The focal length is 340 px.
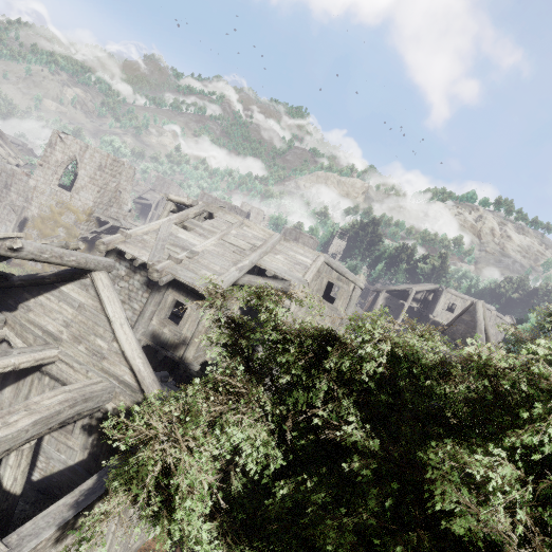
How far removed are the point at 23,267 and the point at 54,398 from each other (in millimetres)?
25881

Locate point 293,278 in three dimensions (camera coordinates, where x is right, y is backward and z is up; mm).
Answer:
(778, -14485, -89)

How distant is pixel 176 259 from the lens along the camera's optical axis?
1318 cm

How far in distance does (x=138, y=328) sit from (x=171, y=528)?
10.0m

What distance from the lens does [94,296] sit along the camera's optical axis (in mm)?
10103

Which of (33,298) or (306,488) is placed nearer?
(306,488)

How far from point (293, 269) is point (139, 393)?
8.02 metres

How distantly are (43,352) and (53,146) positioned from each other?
25616mm

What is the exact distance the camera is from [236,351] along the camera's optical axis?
7.42 meters

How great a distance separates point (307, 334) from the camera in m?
5.62

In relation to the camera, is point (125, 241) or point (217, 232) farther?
point (217, 232)

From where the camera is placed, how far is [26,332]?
1039cm

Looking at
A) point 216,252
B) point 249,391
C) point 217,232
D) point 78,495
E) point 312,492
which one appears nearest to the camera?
point 312,492

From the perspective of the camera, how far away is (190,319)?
13155mm

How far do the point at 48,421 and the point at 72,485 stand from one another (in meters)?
4.07

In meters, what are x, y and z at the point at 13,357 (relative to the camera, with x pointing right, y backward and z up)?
(-6.62, -8.99, -2.05)

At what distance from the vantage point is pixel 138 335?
13389 mm

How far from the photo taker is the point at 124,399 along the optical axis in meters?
9.42

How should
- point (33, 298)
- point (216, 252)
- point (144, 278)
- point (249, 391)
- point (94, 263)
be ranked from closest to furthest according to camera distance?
point (249, 391), point (94, 263), point (33, 298), point (144, 278), point (216, 252)

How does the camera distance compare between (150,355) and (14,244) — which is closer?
(14,244)

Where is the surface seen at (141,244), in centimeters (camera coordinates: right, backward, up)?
(-538, -1379, 128)

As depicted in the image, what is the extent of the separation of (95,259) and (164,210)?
9.86m

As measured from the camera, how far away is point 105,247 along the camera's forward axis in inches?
517
